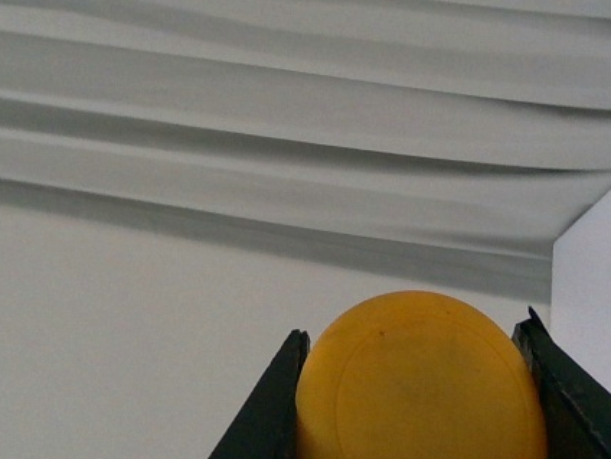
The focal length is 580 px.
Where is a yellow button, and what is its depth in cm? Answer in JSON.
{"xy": [422, 433], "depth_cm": 7.6}
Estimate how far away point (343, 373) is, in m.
0.079
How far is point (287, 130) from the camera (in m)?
0.585
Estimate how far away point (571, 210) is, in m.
0.723
